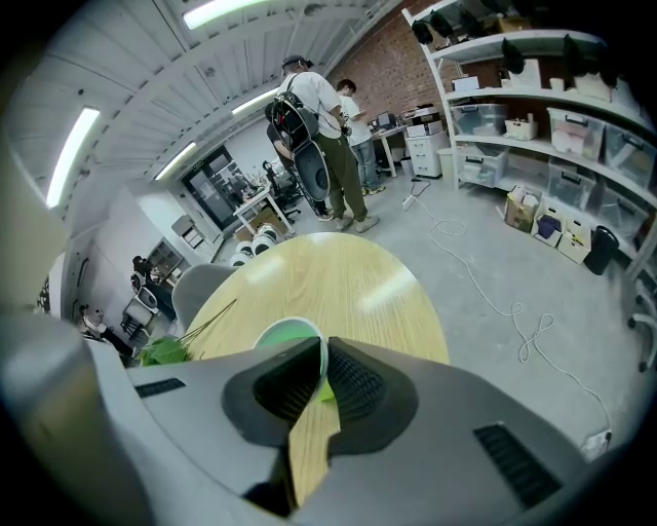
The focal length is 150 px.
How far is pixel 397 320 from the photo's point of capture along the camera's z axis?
16.3cm

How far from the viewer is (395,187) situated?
6.850ft

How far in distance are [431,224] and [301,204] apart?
2935mm

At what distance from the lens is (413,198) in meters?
1.58

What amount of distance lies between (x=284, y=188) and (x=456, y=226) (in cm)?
348.5

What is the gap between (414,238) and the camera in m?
1.25

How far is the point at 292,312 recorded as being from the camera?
0.25m

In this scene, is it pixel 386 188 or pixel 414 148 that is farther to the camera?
pixel 386 188

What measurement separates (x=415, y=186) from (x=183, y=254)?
4618 mm

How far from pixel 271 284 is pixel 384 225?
1.50 m

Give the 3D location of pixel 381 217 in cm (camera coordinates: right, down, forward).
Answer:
(63.5, -49.3, 169.5)

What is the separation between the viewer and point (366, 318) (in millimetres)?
183

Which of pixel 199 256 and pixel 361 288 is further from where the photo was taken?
pixel 199 256

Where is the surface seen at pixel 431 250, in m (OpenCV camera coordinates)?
(0.831, -0.077, 1.083)

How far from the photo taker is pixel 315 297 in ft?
0.81

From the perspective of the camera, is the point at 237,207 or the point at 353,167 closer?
the point at 353,167

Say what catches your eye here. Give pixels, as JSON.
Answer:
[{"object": "green cup", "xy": [279, 334]}]

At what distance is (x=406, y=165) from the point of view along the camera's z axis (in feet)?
7.03
